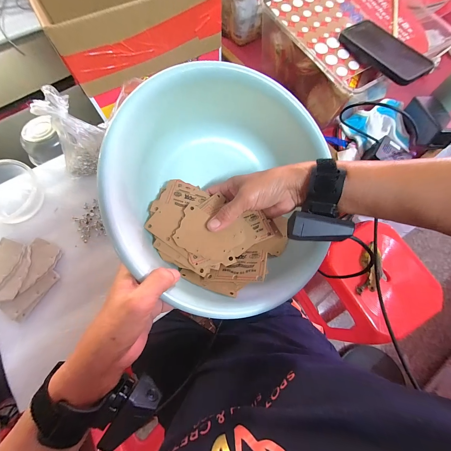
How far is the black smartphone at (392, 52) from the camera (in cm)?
40.3
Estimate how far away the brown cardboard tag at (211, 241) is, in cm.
28.5
